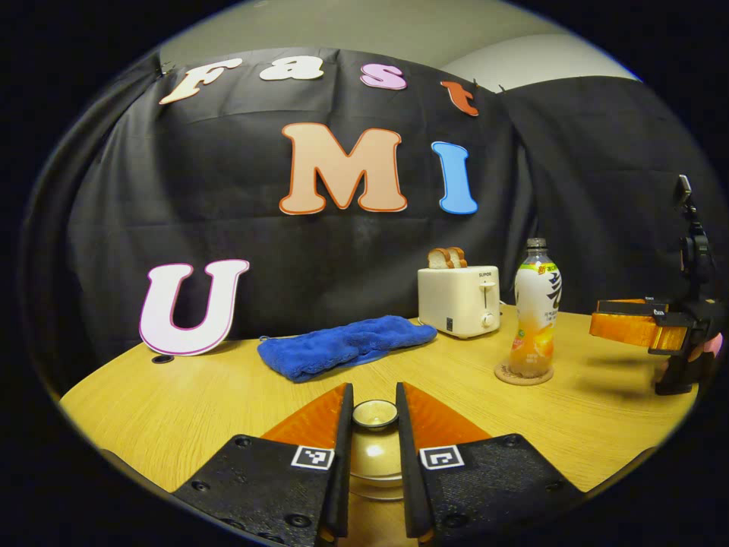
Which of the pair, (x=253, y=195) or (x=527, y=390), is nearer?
(x=527, y=390)

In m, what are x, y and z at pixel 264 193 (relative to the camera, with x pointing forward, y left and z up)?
(0.555, 0.257, 0.233)

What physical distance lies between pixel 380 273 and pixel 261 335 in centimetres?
37.4

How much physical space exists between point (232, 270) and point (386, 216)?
1.464 feet

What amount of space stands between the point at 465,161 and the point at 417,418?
897 millimetres

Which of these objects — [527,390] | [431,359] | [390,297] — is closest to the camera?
[527,390]

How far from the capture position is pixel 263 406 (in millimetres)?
236

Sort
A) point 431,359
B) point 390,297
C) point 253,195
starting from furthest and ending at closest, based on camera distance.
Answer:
1. point 390,297
2. point 253,195
3. point 431,359

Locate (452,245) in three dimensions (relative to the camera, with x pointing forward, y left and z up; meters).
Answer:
(0.723, -0.277, 0.103)

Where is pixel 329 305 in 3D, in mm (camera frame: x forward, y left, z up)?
(630, 94, -94)

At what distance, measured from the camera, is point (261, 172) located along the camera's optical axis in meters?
0.547

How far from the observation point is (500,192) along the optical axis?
73.9cm

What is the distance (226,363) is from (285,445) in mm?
391

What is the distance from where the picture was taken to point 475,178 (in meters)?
0.746

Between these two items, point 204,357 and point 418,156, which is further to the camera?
point 418,156

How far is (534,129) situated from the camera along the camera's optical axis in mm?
621

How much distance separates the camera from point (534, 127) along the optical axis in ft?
2.015

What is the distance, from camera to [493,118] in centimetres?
76.0

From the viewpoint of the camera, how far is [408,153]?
27.51 inches

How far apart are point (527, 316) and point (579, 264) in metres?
0.676

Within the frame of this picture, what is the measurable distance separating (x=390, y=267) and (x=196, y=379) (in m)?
0.568

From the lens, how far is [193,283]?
49.7 cm

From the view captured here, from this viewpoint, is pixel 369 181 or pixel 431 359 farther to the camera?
pixel 369 181
